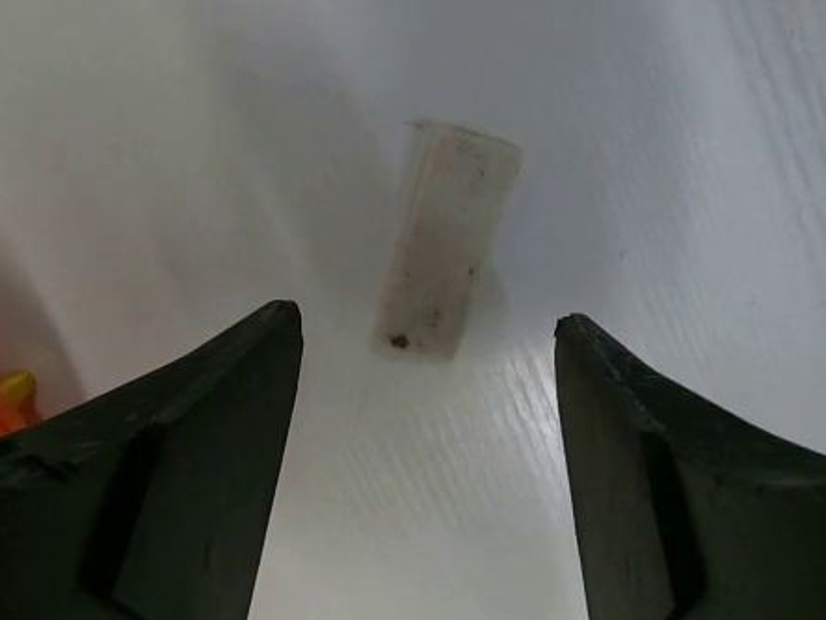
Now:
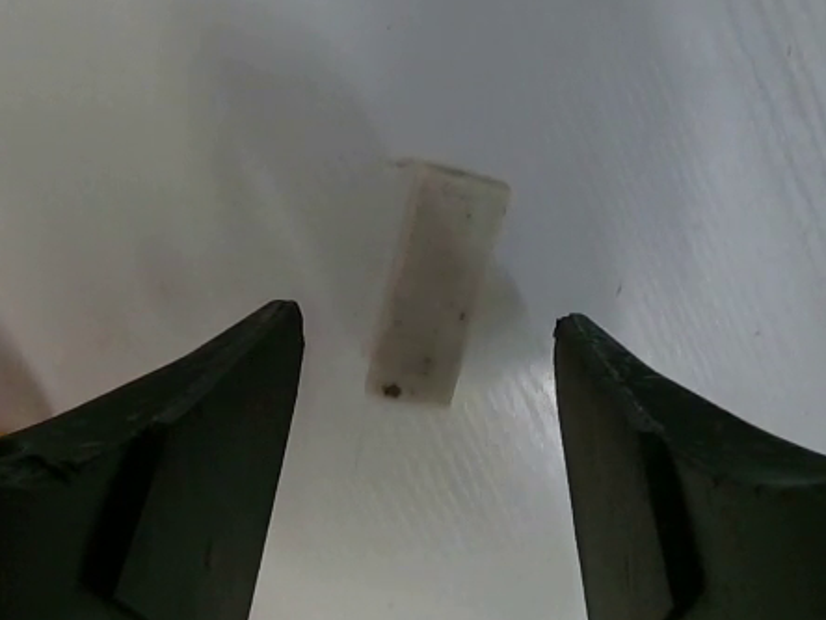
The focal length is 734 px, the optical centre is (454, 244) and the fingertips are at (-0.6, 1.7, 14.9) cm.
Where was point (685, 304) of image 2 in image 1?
[684, 272]
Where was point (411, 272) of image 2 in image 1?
[424, 226]
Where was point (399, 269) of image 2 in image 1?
[411, 223]
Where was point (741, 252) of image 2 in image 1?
[739, 223]
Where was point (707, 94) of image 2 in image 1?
[713, 70]
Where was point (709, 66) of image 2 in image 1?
[715, 43]
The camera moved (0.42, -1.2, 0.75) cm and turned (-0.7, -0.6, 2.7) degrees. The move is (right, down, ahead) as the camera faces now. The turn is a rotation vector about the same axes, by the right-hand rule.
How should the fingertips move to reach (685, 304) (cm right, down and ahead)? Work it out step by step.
Same point in image 1: (684, 272)
Lens distortion: small
With the camera's turn undone = (684, 272) rotated by (0.7, 0.6, -2.7) degrees = (693, 252)
Parallax in y = 252 - 304 = -52 px
Pixels from centre = 252 - 244 = 8 px
Depth = (focal length * move down - pixels from centre * move ahead) / parallax = (734 * (-1.2) - 8 * 0.75) / (-52) = (-880.8 - 6) / (-52) = -886.8 / (-52) = 17.1 cm
Right of the camera = (x - centre x) * depth / focal length = (685 - 454) * 17.1 / 734 = 5.4 cm
Down from the camera = (y - centre y) * depth / focal length = (304 - 244) * 17.1 / 734 = 1.4 cm
Offset = (right, down, depth) - fingertips = (5.4, 1.4, 17.1) - (-0.6, 1.7, 14.9) = (6.0, -0.3, 2.2) cm
Between the fingers? no
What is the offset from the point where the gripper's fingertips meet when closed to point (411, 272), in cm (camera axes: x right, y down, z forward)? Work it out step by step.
Same point in image 1: (424, 226)
Lens distortion: small
With the camera's turn undone = (424, 226) rotated by (0.7, 0.6, -2.7) degrees = (431, 218)
Parallax in y = 218 - 272 = -54 px
Pixels from centre = 218 - 244 = -26 px
Depth = (focal length * move down - pixels from centre * move ahead) / parallax = (734 * (-1.2) - (-26) * 0.75) / (-54) = (-880.8 - (-19.5)) / (-54) = -861.3 / (-54) = 15.9 cm
Right of the camera = (x - centre x) * depth / focal length = (411 - 454) * 15.9 / 734 = -0.9 cm
Down from the camera = (y - centre y) * depth / focal length = (272 - 244) * 15.9 / 734 = 0.6 cm
Offset = (right, down, depth) - fingertips = (-0.9, 0.6, 15.9) - (-0.6, 1.7, 14.9) = (-0.3, -1.1, 1.0) cm
Between the fingers? maybe
